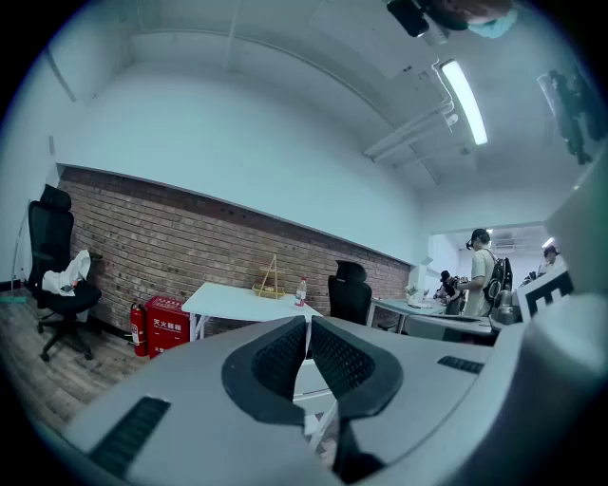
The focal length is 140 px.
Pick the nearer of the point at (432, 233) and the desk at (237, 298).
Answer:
The desk at (237, 298)
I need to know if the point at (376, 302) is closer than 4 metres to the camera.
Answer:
Yes
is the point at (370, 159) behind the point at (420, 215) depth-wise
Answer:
No
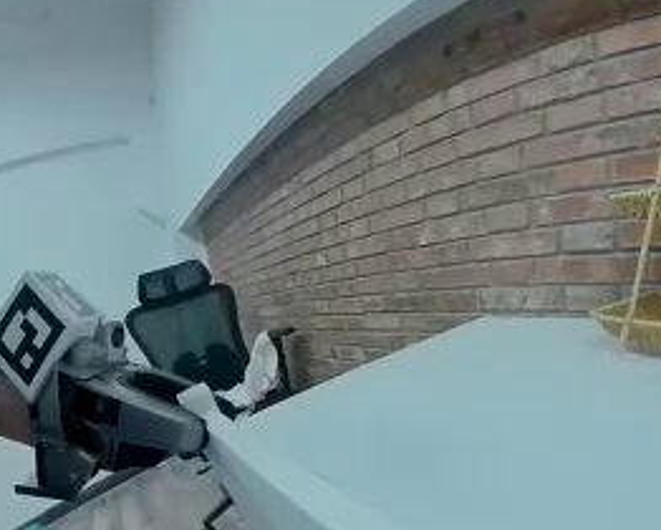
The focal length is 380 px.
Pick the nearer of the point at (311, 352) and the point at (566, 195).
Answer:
The point at (566, 195)
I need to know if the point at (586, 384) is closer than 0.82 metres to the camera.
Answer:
Yes
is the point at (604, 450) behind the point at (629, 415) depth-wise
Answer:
No
